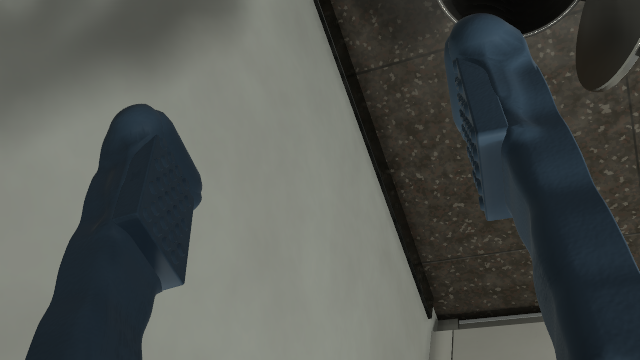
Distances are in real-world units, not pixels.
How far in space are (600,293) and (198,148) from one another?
65.7 cm

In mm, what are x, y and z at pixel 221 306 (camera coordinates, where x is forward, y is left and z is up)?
(674, 120, -154)

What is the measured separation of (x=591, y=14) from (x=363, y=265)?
641 mm

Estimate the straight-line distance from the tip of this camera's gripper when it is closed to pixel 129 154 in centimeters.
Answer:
4.3

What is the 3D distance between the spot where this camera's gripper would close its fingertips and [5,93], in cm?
41.3

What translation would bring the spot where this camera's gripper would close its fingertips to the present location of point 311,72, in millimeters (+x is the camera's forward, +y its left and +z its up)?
(982, 15, 202)

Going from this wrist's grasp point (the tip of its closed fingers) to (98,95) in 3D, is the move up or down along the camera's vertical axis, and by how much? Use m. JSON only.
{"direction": "up", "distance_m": 0.069}

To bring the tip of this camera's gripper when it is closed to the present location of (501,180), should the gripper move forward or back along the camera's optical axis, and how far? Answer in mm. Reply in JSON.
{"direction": "back", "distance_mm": 34}

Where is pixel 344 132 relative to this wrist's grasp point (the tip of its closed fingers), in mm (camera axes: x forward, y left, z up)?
(1100, -57, 91)

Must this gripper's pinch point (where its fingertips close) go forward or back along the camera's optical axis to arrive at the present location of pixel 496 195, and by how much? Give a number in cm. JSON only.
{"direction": "back", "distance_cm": 3.2}

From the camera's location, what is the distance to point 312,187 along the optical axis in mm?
1007

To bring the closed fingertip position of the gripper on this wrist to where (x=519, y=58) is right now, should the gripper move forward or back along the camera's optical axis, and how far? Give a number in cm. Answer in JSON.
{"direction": "back", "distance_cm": 2.5}

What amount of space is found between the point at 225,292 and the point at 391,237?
2.592 feet

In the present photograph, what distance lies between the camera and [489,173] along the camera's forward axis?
100 mm

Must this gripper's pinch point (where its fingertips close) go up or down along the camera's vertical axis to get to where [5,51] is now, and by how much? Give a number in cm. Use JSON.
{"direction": "up", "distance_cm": 9.2}

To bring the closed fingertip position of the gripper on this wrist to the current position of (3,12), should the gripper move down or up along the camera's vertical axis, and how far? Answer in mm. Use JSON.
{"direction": "up", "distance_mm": 126}

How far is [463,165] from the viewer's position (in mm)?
1427

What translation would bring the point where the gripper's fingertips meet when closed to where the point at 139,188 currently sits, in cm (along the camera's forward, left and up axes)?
(-2.4, 3.5, -1.7)

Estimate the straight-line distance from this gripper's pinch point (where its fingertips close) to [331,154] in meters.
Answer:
0.997

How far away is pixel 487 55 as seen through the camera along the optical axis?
0.365 feet
